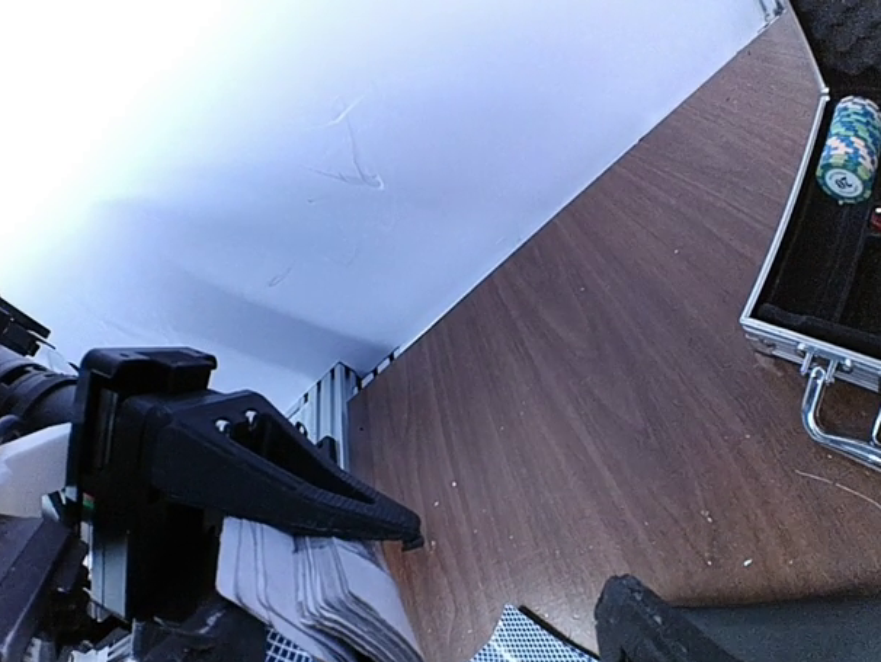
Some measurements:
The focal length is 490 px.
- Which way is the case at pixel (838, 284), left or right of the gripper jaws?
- right
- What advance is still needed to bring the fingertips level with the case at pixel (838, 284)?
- 148 mm
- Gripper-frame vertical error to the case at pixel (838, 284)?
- 35 mm up
